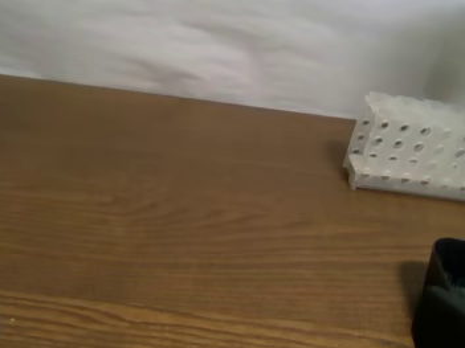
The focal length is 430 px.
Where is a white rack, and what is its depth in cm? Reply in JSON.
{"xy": [432, 148], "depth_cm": 45.1}
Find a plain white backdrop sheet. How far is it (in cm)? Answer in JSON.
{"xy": [282, 12], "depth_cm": 58.0}
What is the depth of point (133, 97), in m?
0.63
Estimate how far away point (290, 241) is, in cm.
39.2
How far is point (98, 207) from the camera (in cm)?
40.5
